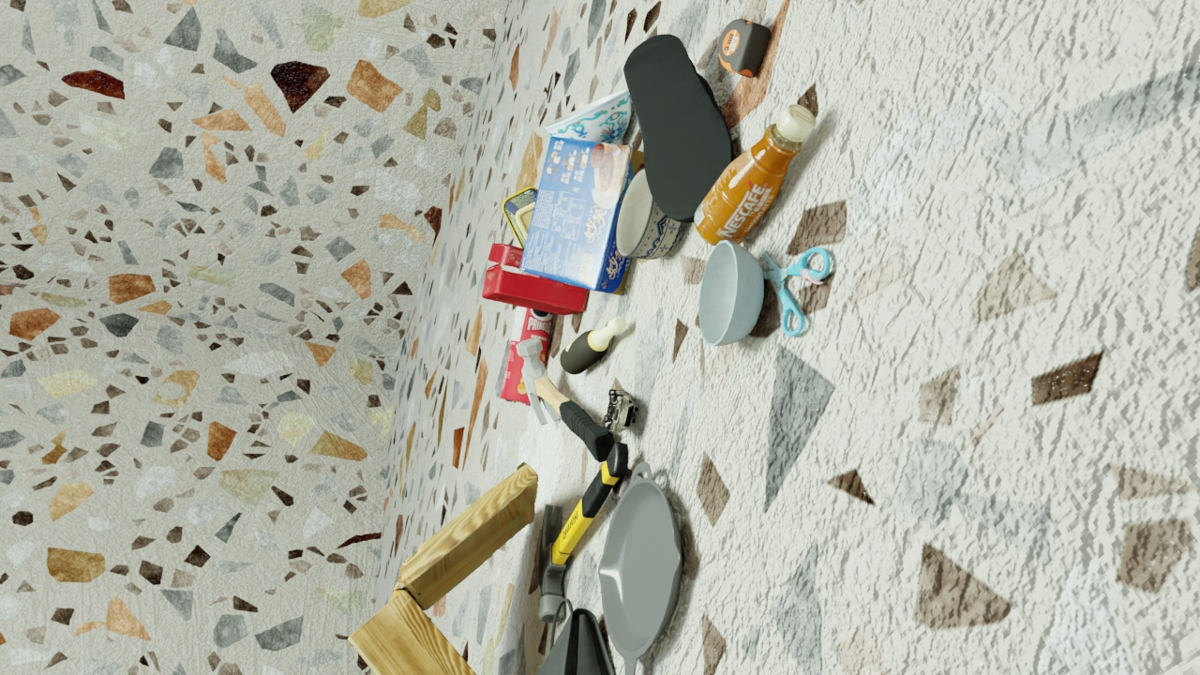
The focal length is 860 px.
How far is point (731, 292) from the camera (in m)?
0.838
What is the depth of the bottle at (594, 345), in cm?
123.4
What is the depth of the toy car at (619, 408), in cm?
110.4
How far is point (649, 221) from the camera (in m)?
1.061
